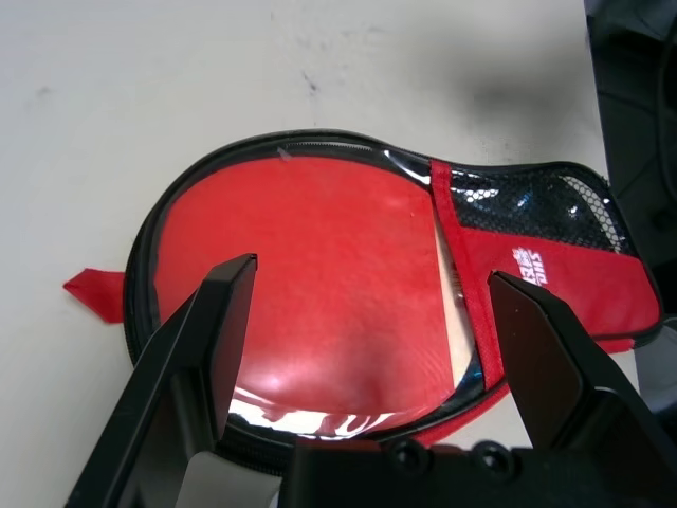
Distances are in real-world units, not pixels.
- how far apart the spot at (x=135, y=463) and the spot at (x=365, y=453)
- About 3.4 cm.
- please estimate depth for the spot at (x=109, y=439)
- About 6.3 cm.
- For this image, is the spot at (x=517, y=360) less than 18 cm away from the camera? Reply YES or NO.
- YES.
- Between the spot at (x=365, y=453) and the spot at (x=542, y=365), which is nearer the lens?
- The spot at (x=365, y=453).
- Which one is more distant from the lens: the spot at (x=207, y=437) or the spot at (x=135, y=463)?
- The spot at (x=207, y=437).
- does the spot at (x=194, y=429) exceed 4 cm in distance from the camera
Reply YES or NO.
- YES.
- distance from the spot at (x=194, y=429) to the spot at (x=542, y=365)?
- About 7.7 cm.
